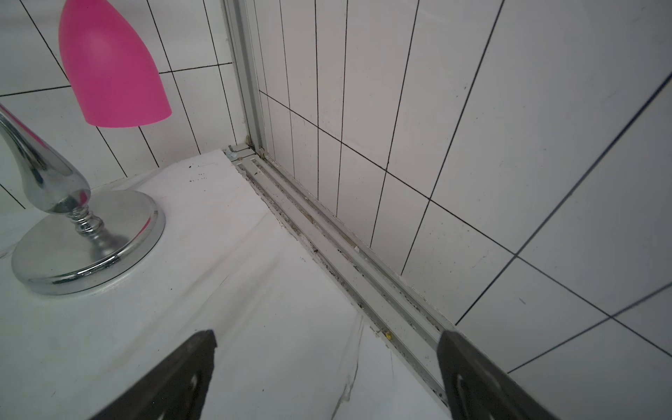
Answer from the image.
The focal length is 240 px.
Camera-to-aluminium rail at (328, 233) range?
around 351 mm
Would the gripper have to move left or right to meet the pink lamp at (109, 65)?
left
need the TCP aimed at the pink lamp at (109, 65), camera frame up or down?
up
Ignoring left-right and up-down, how far ahead of the fingers along the approach axis is the chrome stand at (83, 233)?
around 176 mm
The chrome stand at (83, 233), left or right of the fingertips, and how much?
297 mm to the left
Would the hand remain short of the pink lamp at (109, 65) following a 400 mm forward move along its axis? Reply YES or NO.
NO
Looking at the image, how far left or right of the fingertips is the aluminium rail at (328, 233)?
2 mm to the left
